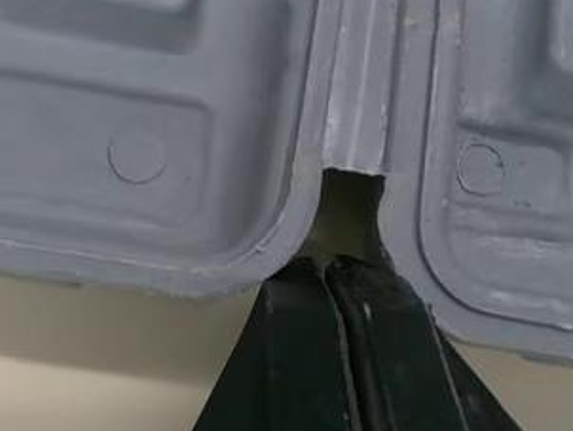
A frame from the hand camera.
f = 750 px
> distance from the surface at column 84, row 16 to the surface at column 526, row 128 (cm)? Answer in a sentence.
The estimated distance from the surface at column 526, row 128 to the surface at column 84, row 16 is 6.7 cm.
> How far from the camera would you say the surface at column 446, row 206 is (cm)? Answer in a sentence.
The surface at column 446, row 206 is at a depth of 9.5 cm.
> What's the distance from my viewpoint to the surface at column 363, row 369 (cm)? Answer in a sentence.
The camera's distance to the surface at column 363, row 369 comes out to 6.9 cm.
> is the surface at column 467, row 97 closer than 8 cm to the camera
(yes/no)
No
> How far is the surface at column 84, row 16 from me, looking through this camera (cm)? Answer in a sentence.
The depth at the surface at column 84, row 16 is 10.5 cm.
